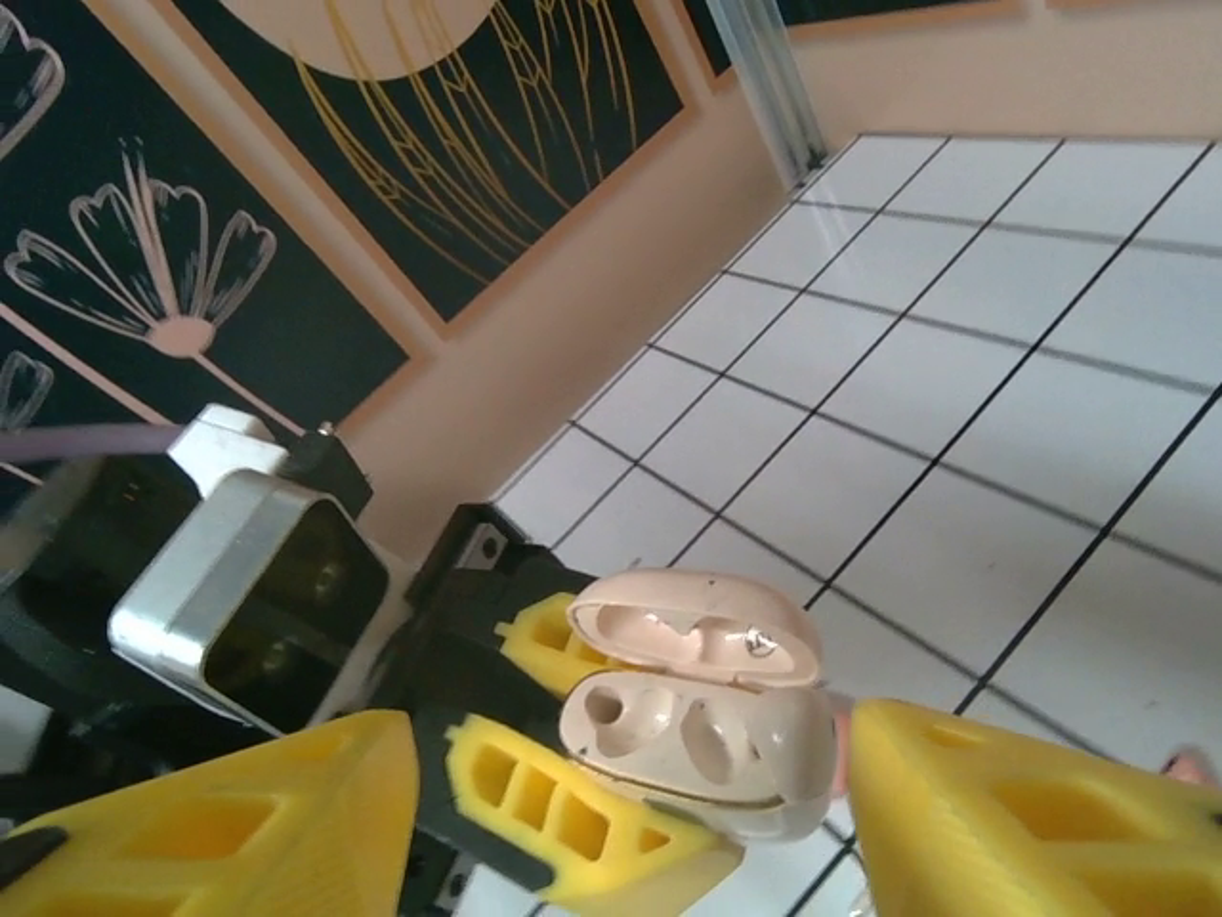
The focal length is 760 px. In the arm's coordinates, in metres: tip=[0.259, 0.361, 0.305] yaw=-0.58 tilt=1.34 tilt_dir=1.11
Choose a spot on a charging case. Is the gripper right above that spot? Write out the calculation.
Charging case: at (697, 734)
Spot straight below the gripper: below the picture
Offset right in the picture ≈ -0.008 m
Offset up in the picture ≈ 0.026 m
Picture right, in the arm's axes = (cos(yaw), sin(yaw)) = (cos(-0.58), sin(-0.58)) = (0.836, -0.548)
Picture up, in the arm's axes = (-sin(yaw), cos(yaw)) = (0.548, 0.836)
Move = offset right * picture right + offset up * picture up = -0.008 * (0.836, -0.548) + 0.026 * (0.548, 0.836) = (0.008, 0.026) m
Goal = tip + move = (0.259, 0.361) + (0.008, 0.026) = (0.267, 0.387) m
Length of the move = sqrt(0.008^2 + 0.026^2) = 0.027 m
Lined up (within 0.02 m)? 0.027 >= 0.02, so no
